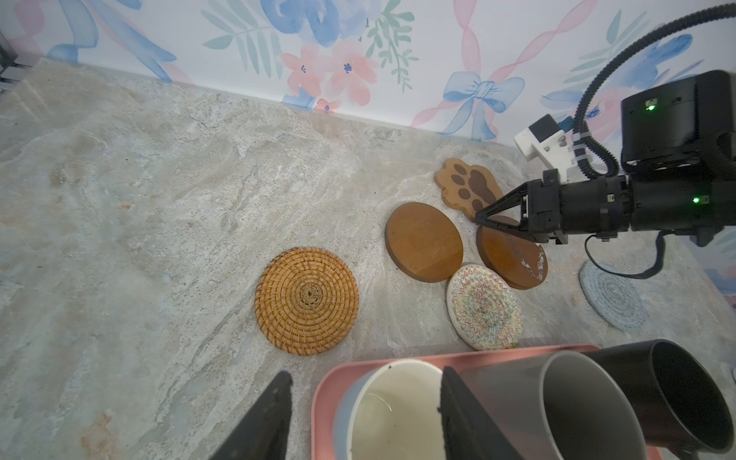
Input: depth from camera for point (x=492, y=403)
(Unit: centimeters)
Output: 20.8 cm
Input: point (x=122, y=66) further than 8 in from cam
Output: Yes
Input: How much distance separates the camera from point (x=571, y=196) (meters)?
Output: 0.288 m
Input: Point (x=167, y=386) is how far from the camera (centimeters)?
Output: 21.2 cm
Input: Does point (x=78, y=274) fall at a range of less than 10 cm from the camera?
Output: No
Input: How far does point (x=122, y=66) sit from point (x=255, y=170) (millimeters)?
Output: 254 mm
